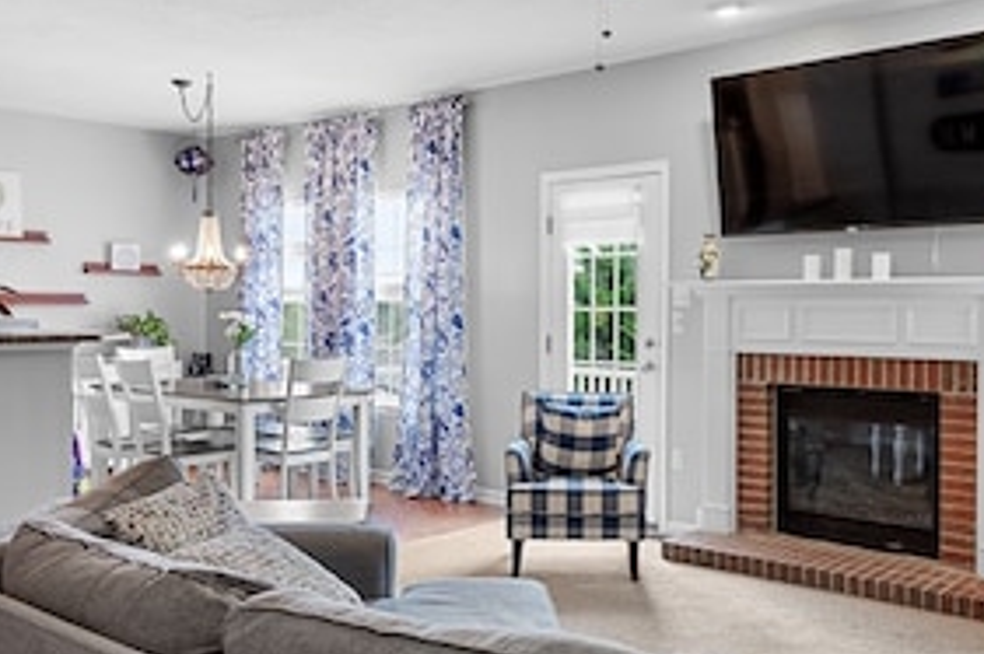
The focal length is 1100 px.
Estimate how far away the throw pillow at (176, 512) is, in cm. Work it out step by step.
Opposite edges: (114, 538), (230, 494)
Physical size ≈ 27.5 cm
Apparent size = √((230 − 114)² + (538 − 494)²) = 124 px
Depth = focal length × physical size ÷ apparent size = 1100 × 27.5 ÷ 124 = 244.0 cm
